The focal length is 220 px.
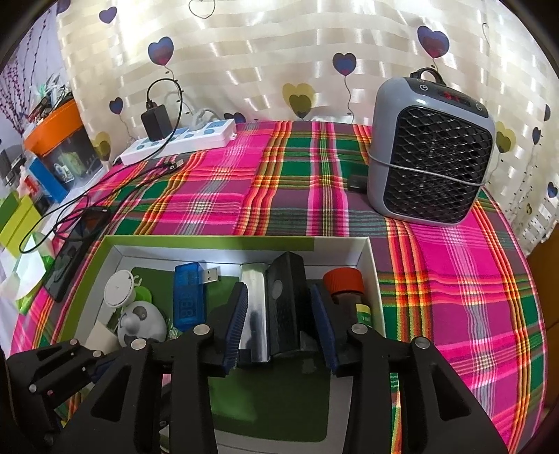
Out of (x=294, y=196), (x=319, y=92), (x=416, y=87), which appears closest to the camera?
(x=416, y=87)

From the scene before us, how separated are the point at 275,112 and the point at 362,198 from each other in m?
0.27

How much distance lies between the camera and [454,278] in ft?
0.45

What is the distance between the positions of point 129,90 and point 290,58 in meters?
0.37

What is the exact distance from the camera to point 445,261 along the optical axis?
5.92 inches

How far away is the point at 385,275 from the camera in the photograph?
0.503 ft

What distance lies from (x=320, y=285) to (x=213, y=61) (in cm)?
40.8

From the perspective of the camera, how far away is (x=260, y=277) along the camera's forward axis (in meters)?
0.15

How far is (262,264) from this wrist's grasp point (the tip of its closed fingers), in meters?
0.04

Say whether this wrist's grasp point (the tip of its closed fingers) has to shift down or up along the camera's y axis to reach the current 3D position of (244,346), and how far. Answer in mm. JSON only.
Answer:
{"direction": "down", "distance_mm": 34}

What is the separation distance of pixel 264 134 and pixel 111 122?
1.260 ft

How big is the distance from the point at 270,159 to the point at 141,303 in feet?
0.77

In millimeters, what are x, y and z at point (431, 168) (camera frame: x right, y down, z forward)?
(120, -51, 132)

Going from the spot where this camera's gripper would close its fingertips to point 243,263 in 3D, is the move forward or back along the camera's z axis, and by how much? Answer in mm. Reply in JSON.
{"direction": "forward", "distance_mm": 36}

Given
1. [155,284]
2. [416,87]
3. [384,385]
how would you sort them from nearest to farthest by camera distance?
[384,385]
[416,87]
[155,284]

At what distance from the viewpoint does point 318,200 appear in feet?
0.68

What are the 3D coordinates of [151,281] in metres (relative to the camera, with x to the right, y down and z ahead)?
(-0.114, 0.042, 0.166)

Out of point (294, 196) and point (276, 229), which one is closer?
point (276, 229)

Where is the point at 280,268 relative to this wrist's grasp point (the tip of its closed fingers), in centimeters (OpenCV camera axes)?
(0.0, -1.4, 1.0)

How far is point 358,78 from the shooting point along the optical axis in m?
0.28

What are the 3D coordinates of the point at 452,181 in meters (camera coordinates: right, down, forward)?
(0.143, -0.043, 0.130)

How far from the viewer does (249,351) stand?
0.12m

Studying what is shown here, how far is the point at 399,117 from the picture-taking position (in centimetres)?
11.8

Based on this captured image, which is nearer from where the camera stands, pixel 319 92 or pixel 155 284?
pixel 155 284

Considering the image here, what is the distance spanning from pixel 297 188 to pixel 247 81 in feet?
0.85

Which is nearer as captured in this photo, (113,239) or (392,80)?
(392,80)

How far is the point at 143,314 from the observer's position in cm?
12.7
